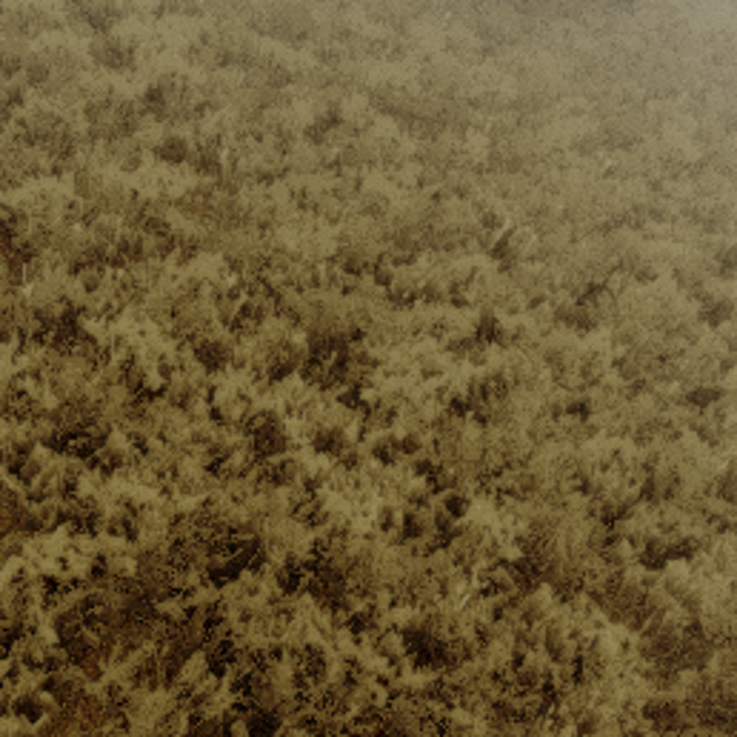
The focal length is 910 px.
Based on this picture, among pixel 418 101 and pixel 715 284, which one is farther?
pixel 418 101

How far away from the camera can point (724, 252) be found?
9713 millimetres

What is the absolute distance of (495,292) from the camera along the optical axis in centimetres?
767

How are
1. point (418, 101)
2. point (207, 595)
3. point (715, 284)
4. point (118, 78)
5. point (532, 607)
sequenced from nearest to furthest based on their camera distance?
point (207, 595)
point (532, 607)
point (118, 78)
point (715, 284)
point (418, 101)

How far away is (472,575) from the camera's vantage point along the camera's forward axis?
5.71m

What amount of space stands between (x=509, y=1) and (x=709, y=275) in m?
6.78

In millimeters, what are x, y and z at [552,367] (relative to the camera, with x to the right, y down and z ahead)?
(1436, -70, 7296)

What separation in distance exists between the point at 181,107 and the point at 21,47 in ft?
5.22

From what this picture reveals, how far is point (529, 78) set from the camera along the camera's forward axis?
10807 mm

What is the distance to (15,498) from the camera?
213 inches

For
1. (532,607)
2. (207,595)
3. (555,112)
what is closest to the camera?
(207,595)

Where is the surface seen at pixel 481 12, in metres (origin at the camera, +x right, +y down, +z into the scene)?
(1.71, -5.43, 13.17)

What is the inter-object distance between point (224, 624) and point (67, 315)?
2.79 meters

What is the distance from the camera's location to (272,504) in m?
5.48

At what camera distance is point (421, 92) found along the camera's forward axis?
1041cm

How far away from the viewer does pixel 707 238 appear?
9.07 m

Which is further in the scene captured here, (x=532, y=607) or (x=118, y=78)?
(x=118, y=78)

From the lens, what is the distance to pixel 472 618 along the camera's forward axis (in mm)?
5437

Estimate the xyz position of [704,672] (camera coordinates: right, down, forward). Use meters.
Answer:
(1.93, 1.68, 5.72)

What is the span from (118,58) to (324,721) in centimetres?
698

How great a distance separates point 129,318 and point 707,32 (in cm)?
1253

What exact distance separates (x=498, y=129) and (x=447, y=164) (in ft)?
4.93

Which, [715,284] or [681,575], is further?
[715,284]
